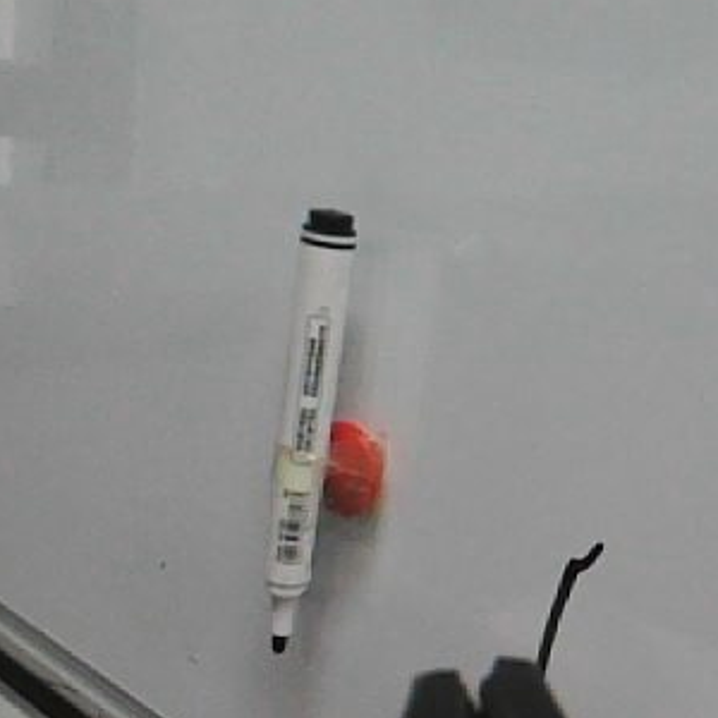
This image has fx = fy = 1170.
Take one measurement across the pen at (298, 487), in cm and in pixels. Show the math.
Physical span ≈ 13.6 cm
Opposite edges: (279, 652), (331, 210)
Span in the image = √((331 − 279)² + (652 − 210)²) = 445 px
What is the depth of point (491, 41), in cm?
30.5
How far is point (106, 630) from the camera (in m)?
0.458
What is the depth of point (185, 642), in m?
0.424
